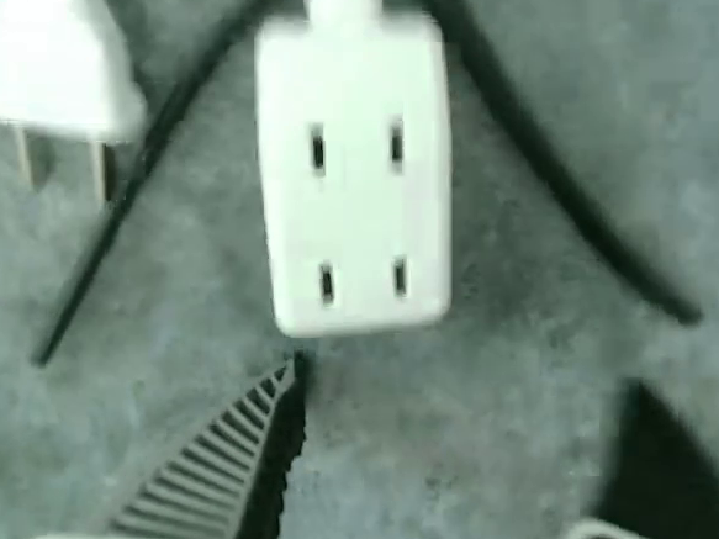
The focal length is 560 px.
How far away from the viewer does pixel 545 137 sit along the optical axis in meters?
0.108

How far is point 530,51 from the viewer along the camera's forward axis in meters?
0.103

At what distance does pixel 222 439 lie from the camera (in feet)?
0.319

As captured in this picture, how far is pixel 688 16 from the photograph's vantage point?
104 mm

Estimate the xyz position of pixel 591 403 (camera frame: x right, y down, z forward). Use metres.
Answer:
(0.054, 0.031, 0.128)

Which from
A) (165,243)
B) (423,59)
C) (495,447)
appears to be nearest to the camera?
(423,59)

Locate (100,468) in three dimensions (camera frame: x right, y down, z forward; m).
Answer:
(-0.057, 0.044, 0.123)

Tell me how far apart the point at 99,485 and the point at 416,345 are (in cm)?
7.7

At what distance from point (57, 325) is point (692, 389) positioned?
0.459 feet

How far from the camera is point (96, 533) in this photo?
0.076 meters

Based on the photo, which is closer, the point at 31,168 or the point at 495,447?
the point at 31,168

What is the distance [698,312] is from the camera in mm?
123

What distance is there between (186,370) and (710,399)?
12.0 cm

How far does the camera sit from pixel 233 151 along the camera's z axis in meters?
0.104

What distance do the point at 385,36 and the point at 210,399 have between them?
0.080 m

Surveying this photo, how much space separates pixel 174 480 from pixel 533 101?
9.2cm

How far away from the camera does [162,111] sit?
10.1 centimetres

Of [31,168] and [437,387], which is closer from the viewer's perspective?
[31,168]

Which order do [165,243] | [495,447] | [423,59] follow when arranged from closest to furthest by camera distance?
[423,59] → [165,243] → [495,447]

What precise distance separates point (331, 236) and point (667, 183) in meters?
0.071

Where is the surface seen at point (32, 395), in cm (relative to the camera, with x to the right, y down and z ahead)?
(-6.8, 2.6, 11.6)

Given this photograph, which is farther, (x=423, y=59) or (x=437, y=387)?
(x=437, y=387)

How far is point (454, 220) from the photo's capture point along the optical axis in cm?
11.2
